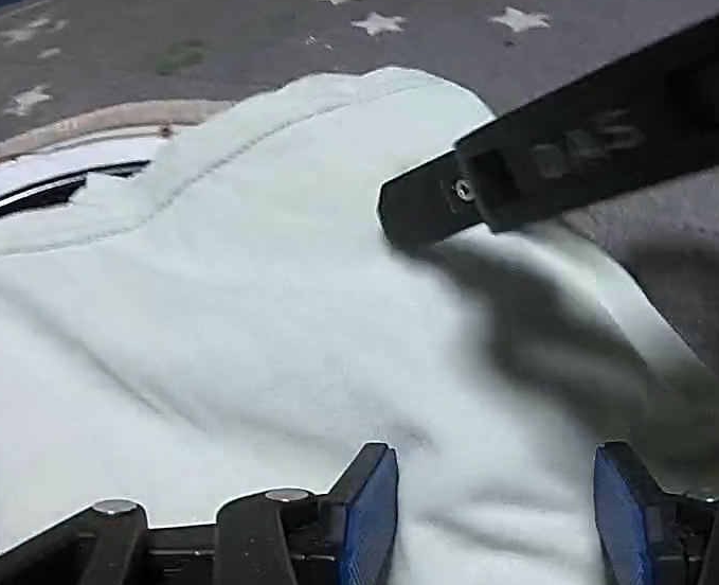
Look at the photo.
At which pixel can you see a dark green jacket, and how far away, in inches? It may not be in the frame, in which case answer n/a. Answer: n/a
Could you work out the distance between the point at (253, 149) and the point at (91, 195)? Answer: ~2.2 in.
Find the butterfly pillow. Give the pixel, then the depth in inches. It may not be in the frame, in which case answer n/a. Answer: n/a
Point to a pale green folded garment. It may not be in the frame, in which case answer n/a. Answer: (241, 334)
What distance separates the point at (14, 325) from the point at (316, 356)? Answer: ~3.3 in.
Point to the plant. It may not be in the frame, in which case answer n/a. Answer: n/a
